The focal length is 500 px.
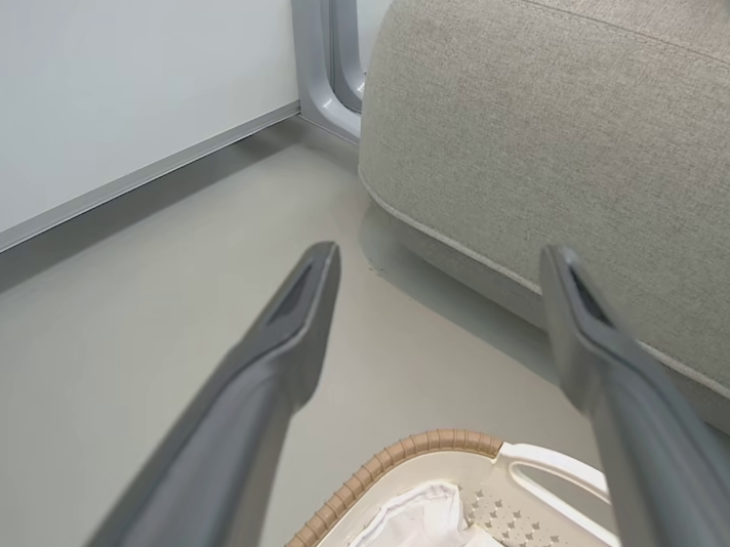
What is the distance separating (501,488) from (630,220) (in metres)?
0.182

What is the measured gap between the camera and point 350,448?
412 millimetres

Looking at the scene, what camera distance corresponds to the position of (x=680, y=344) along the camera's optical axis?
33.2cm

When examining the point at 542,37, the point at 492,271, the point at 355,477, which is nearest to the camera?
the point at 355,477

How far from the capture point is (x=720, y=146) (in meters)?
0.263

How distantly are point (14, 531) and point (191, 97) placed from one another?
0.407m

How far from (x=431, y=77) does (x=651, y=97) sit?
0.154 metres

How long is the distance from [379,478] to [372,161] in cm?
27.6

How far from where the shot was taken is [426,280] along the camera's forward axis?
544mm

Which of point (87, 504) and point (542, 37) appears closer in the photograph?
point (542, 37)

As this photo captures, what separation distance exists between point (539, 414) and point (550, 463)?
0.190 meters

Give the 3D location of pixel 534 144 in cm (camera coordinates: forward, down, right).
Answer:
(32.8, -8.7, 11.5)

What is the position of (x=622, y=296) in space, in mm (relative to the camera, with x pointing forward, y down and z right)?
(340, 17, 181)

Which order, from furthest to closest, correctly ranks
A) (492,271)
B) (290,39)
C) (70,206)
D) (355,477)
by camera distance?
(290,39) > (70,206) > (492,271) > (355,477)

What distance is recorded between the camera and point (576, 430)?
0.419 m

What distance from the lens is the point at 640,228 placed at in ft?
1.006

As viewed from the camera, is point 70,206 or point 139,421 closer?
point 139,421

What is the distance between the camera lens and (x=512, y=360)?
47.1cm

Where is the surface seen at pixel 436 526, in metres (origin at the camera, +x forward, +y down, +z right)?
(0.291, 0.142, 0.041)

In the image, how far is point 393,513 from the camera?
11.16 inches

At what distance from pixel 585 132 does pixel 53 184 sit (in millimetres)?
467

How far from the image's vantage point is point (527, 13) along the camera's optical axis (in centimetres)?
31.4
